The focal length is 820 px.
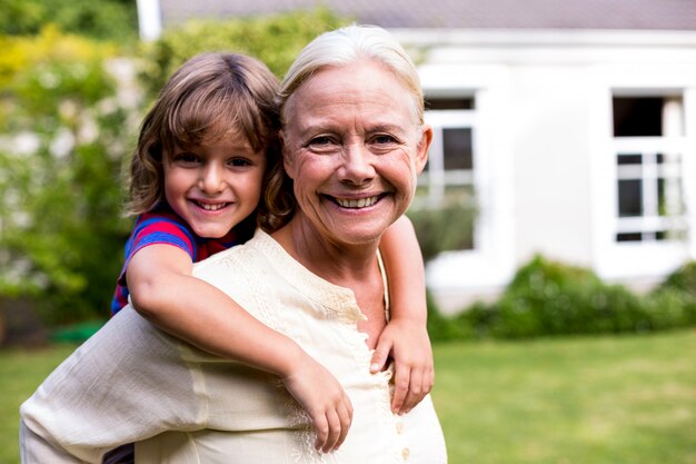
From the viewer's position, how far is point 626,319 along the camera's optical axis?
11109mm

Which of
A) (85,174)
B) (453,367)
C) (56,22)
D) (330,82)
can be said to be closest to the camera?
(330,82)

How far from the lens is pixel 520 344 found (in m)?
10.5

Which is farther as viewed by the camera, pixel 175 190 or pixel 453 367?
pixel 453 367

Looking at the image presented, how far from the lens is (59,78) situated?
1072 cm

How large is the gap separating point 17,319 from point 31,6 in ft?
15.7

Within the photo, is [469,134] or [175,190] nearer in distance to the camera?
[175,190]

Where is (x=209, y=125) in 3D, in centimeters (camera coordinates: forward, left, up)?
(199, 34, 26)

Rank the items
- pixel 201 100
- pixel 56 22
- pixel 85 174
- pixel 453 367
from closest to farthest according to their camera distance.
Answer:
1. pixel 201 100
2. pixel 453 367
3. pixel 85 174
4. pixel 56 22

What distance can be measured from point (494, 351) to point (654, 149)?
15.4 feet

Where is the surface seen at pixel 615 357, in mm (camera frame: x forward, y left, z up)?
(9492, -3098, -1456)

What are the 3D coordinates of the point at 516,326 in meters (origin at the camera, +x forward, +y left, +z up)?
(10.89, -2.24, -1.26)

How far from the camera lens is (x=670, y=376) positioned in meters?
8.55

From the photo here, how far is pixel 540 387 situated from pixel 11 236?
653 centimetres

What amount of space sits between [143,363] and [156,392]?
0.06 meters

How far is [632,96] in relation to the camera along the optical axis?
41.8ft

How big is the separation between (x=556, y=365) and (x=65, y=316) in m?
6.37

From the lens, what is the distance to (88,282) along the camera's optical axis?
429 inches

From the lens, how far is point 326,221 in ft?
5.53

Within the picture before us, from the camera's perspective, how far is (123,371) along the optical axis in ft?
5.14

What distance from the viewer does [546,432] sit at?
22.5 feet

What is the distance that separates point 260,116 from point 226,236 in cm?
37

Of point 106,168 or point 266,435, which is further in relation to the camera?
point 106,168
